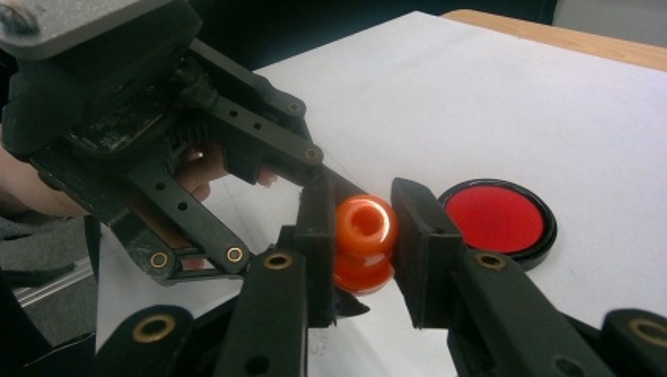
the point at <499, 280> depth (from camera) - 0.06 m
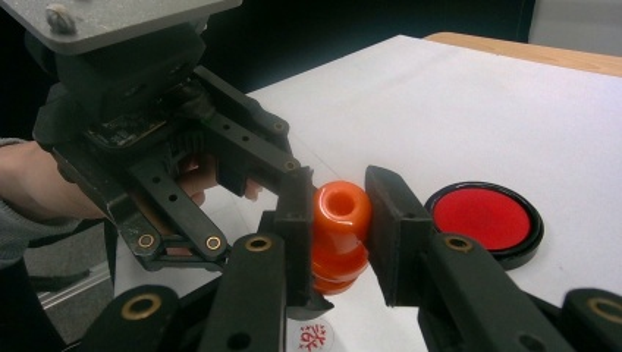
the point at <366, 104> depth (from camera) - 0.39 m
